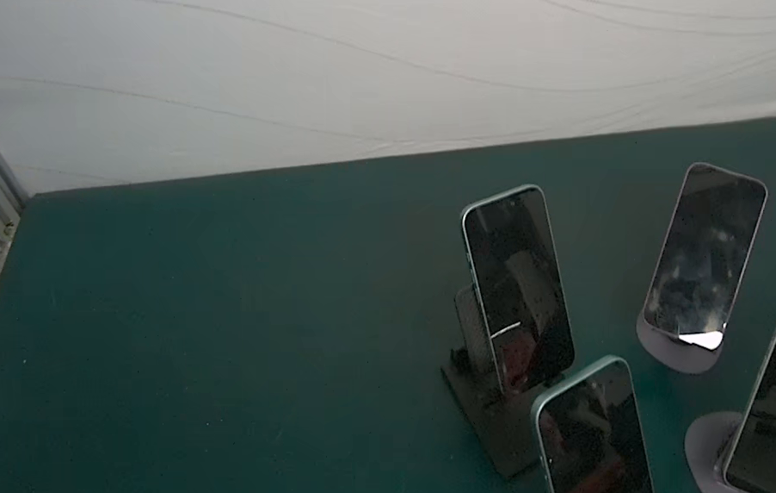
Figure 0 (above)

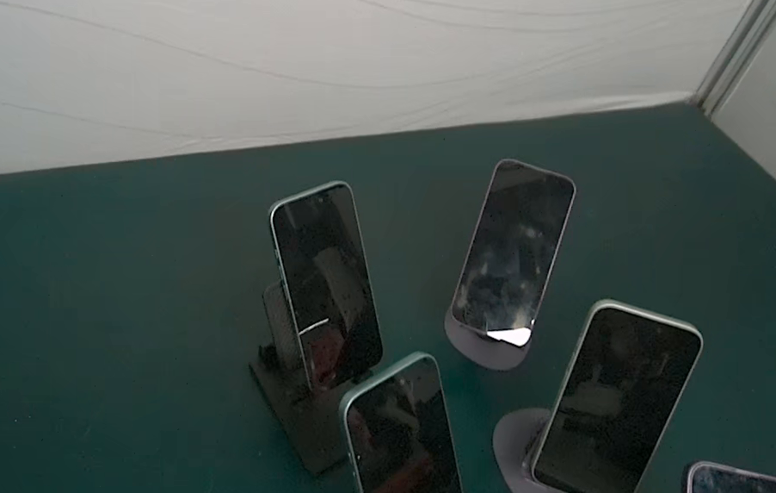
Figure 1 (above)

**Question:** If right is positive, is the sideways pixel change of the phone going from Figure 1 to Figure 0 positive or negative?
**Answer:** Positive.

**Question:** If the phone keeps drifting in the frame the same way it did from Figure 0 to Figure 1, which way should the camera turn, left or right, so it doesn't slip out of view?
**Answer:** Left.

